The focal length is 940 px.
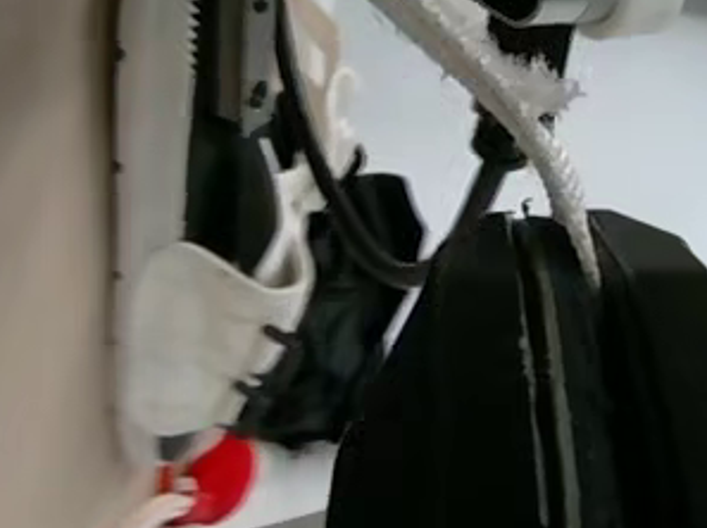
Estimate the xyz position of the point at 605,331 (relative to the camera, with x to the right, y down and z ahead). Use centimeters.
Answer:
(1.9, 0.5, 7.0)

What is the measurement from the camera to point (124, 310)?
347 millimetres

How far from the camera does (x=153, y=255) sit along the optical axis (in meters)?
0.33

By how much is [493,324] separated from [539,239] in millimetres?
13

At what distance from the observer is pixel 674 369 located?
0.06 meters

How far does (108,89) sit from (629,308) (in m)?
0.25

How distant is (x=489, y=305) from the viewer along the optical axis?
7.0 cm

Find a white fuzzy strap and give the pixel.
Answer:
(432, 10)

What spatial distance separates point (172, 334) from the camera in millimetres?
355

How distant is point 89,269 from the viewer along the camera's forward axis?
327mm

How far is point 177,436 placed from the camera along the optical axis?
1.310 ft

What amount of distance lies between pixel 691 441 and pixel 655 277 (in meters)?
0.01

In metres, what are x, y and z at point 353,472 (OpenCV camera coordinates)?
(0.000, 0.014, 0.066)

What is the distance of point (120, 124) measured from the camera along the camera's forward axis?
0.985 feet
